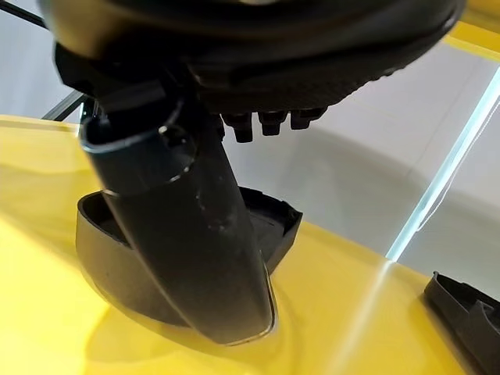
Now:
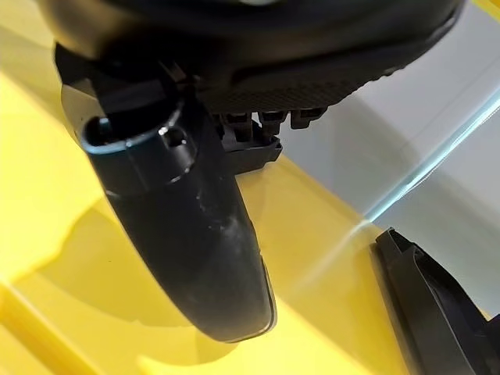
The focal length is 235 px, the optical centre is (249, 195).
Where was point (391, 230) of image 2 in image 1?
[437, 275]
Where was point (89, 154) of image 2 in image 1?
on the gripper
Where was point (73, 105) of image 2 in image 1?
moved
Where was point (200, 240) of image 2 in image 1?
on the gripper
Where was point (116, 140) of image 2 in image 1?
on the gripper
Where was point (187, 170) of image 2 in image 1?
on the gripper
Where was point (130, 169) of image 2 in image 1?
on the gripper
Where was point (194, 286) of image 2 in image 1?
on the gripper
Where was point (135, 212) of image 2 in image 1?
on the gripper
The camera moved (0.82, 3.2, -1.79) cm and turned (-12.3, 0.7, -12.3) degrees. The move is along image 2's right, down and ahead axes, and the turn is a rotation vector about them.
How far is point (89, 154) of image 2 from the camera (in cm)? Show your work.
Match in image 1: it moves with the camera, so can't triangulate
Depth by eye ≈ 5.1 cm
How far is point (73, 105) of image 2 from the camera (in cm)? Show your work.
Match in image 1: it moved, so can't triangulate
Depth by eye ≈ 5.3 cm
